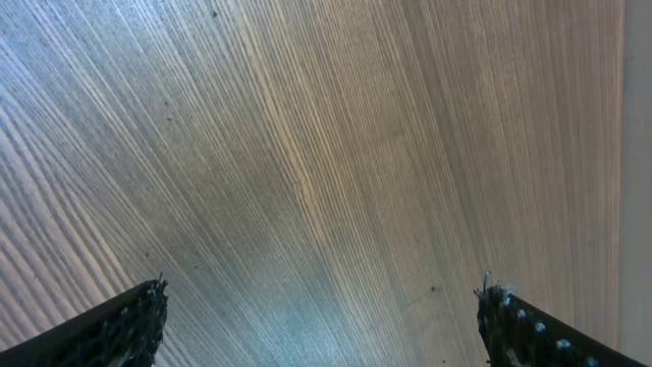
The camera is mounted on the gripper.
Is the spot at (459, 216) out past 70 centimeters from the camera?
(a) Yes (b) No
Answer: (b) No
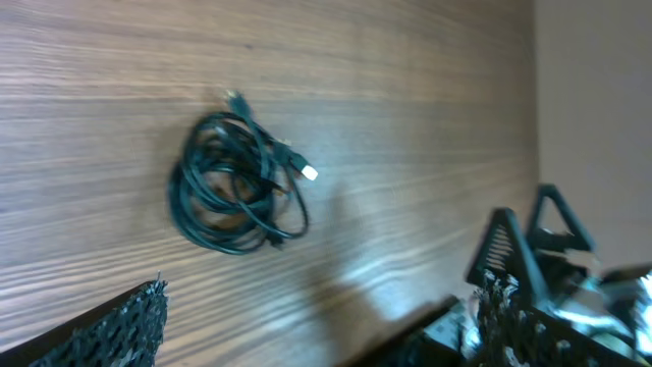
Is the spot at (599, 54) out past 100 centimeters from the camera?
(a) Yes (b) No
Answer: (b) No
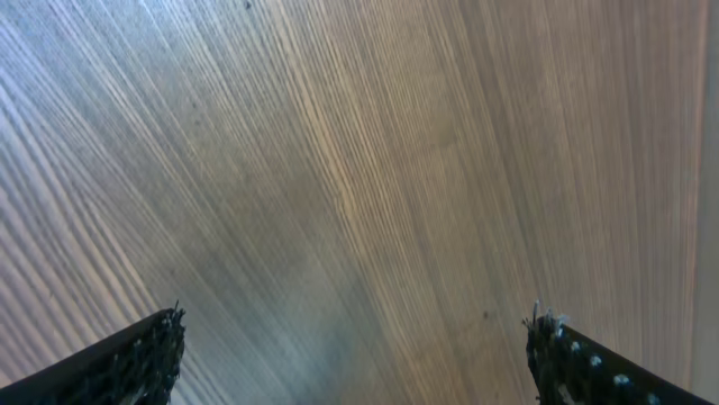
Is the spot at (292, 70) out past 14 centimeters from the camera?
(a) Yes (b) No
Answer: (a) Yes
